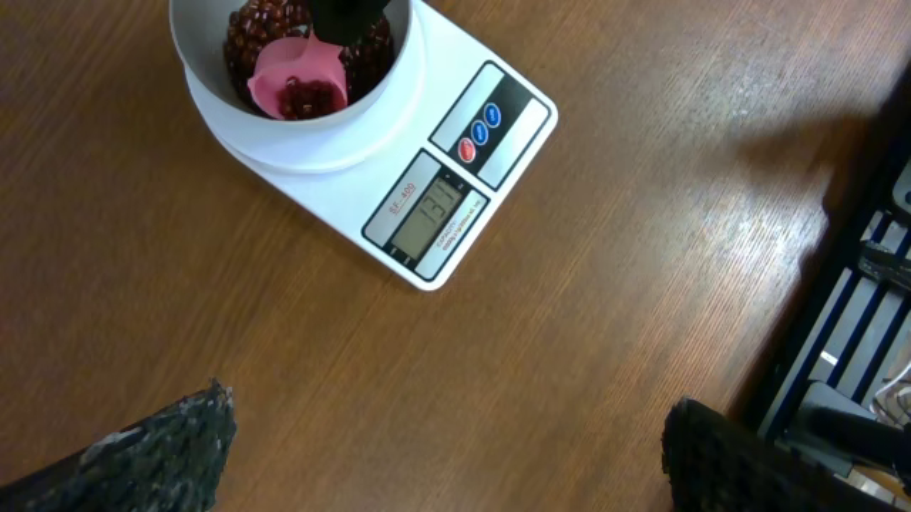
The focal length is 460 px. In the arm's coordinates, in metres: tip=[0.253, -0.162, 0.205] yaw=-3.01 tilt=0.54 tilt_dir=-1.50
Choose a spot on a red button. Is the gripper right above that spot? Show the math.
Red button: pixel (466, 147)
Going straight down, the gripper lands at: (442, 333)
Offset right in the image ≈ 0.014 m
Offset up in the image ≈ 0.121 m
Image right, in the arm's axes = (cos(yaw), sin(yaw)) = (cos(-3.01), sin(-3.01)) = (-0.991, -0.131)
Image up, in the arm's axes = (-sin(yaw), cos(yaw)) = (0.131, -0.991)
Move = offset right · image right + offset up · image up = 0.014 · (-0.991, -0.131) + 0.121 · (0.131, -0.991) = (0.002, -0.122) m
New position = tip + move = (0.253, -0.162) + (0.002, -0.122) = (0.255, -0.284) m
Length of the move = √(0.002² + (-0.122)²) = 0.122 m
Lined up (within 0.02 m)? 0.122 ≥ 0.02, so no
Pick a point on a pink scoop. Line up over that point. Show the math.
Pink scoop: pixel (299, 57)
Going straight down, the gripper lands at: (442, 333)
Offset right in the image ≈ -0.072 m
Offset up in the image ≈ 0.142 m
Image right, in the arm's axes = (cos(yaw), sin(yaw)) = (cos(-3.01), sin(-3.01)) = (-0.991, -0.131)
Image up, in the arm's axes = (-sin(yaw), cos(yaw)) = (0.131, -0.991)
Move = offset right · image right + offset up · image up = -0.072 · (-0.991, -0.131) + 0.142 · (0.131, -0.991) = (0.090, -0.131) m
New position = tip + move = (0.253, -0.162) + (0.090, -0.131) = (0.343, -0.293) m
Length of the move = √(0.090² + (-0.131)²) = 0.159 m
Already lined up (within 0.02 m)? 0.159 ≥ 0.02, so no
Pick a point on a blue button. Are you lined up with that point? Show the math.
Blue button: pixel (491, 111)
Going straight down, the gripper lands at: (442, 333)
Offset right in the image ≈ 0.031 m
Offset up in the image ≈ 0.146 m
Image right, in the arm's axes = (cos(yaw), sin(yaw)) = (cos(-3.01), sin(-3.01)) = (-0.991, -0.131)
Image up, in the arm's axes = (-sin(yaw), cos(yaw)) = (0.131, -0.991)
Move = offset right · image right + offset up · image up = 0.031 · (-0.991, -0.131) + 0.146 · (0.131, -0.991) = (-0.012, -0.149) m
New position = tip + move = (0.253, -0.162) + (-0.012, -0.149) = (0.241, -0.311) m
Length of the move = √((-0.012)² + (-0.149)²) = 0.149 m
Lined up (within 0.02 m)? 0.149 ≥ 0.02, so no
